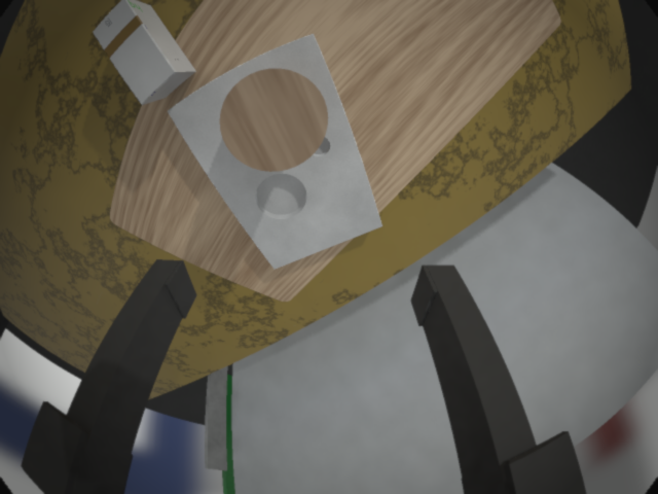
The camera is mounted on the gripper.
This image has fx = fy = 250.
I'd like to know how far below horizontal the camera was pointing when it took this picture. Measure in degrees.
roughly 49 degrees
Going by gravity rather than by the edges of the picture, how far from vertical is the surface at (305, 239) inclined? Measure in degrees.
roughly 90 degrees
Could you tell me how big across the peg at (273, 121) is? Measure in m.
roughly 0.05 m
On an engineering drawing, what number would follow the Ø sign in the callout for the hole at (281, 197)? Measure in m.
roughly 0.04 m
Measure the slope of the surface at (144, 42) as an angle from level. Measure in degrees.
roughly 0 degrees
